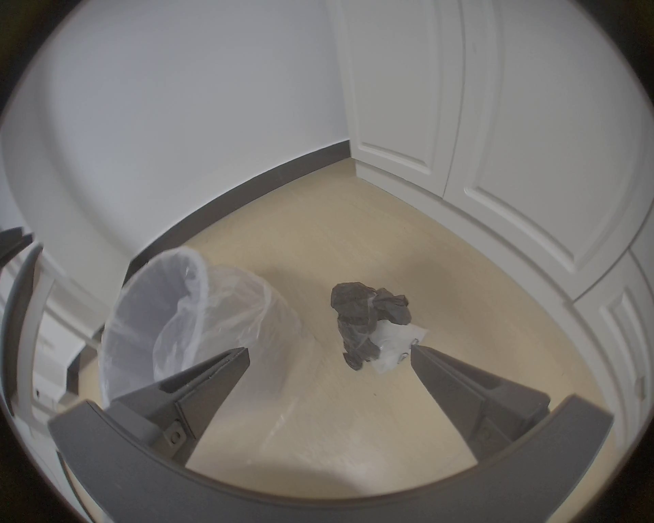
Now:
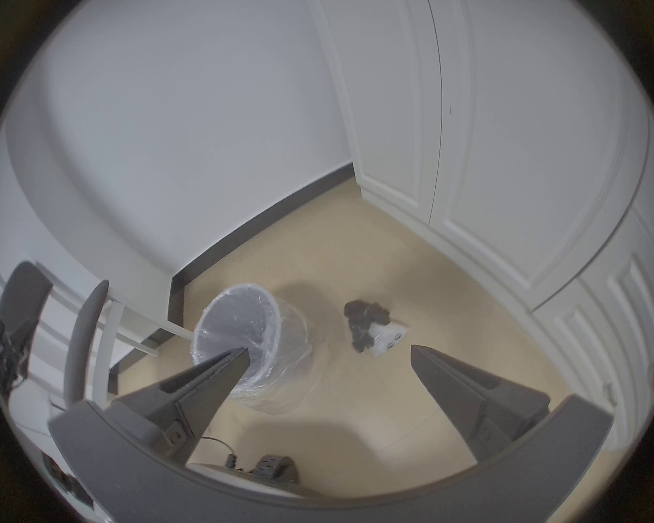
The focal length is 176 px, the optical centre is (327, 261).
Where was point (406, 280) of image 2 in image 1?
[417, 266]
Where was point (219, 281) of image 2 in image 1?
hidden
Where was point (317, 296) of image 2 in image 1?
[295, 285]
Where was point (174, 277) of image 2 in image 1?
[132, 261]
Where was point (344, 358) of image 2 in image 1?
[332, 376]
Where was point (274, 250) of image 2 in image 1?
[247, 230]
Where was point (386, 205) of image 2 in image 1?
[386, 181]
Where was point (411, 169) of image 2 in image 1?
[424, 124]
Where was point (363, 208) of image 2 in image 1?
[358, 186]
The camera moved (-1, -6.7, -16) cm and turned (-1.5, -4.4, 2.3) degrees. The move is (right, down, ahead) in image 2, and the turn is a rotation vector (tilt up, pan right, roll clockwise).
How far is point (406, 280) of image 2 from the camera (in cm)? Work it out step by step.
In image 1: (417, 266)
Lens distortion: small
Without the rotation = (417, 266) rotated by (1.5, 4.4, -2.3) degrees = (435, 257)
Disparity in x = 435 − 406 = 29 px
Pixels from centre = 435 − 327 = 108 px
Depth = (focal length × move right − pixels from centre × move ahead) / disparity = (176 × (-1) − 108 × (-16)) / 29 = (-176 − (-1728)) / 29 = 1552 / 29 = 53.5 cm
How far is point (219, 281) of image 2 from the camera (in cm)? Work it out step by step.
In image 1: hidden, so can't triangulate
Estimated depth ≈ 77.0 cm
